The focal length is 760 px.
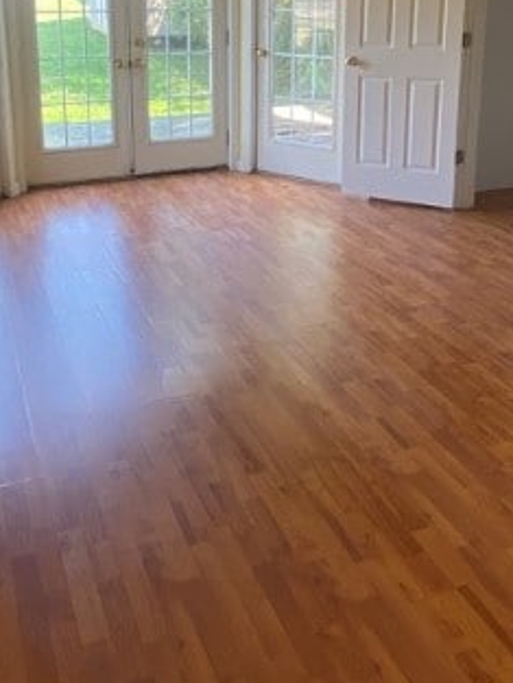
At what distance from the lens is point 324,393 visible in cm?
287

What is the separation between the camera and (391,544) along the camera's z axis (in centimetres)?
221

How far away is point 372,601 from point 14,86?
3.94 m

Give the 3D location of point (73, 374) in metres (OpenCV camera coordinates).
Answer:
(-0.69, 0.10, 2.96)

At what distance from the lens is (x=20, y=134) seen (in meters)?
4.88

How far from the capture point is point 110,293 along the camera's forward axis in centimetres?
358

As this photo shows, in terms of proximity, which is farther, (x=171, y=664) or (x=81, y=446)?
(x=81, y=446)

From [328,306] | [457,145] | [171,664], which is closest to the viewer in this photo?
[171,664]

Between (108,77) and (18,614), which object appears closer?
(18,614)

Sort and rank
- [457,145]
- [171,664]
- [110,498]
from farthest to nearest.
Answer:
[457,145] → [110,498] → [171,664]

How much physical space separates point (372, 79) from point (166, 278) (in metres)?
1.91

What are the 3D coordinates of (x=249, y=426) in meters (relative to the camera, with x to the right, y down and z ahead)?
(-0.02, 0.25, 2.68)

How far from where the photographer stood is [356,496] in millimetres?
2381

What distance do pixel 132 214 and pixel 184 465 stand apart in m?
2.48

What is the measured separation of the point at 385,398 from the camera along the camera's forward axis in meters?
2.84

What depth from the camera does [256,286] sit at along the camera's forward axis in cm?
367

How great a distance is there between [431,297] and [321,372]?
2.87ft

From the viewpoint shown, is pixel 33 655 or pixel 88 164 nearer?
pixel 33 655

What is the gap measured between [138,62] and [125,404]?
10.1 feet

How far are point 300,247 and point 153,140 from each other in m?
1.77

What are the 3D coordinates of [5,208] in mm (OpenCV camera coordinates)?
(-1589, -851, 4723)

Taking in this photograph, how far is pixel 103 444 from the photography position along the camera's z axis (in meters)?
2.59

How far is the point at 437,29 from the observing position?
4197 mm
